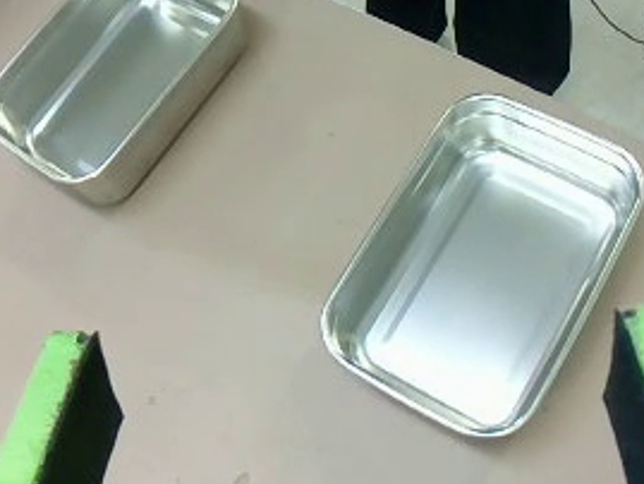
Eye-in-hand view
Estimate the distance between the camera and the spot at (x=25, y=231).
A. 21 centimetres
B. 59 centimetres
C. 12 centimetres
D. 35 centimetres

B

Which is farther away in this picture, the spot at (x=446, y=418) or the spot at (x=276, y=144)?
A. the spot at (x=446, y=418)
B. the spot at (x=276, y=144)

B

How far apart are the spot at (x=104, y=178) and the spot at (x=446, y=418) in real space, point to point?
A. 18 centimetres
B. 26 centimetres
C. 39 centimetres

B

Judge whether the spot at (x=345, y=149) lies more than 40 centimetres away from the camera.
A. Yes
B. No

A

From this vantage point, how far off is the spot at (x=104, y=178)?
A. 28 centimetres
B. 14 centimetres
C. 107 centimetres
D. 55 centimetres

D

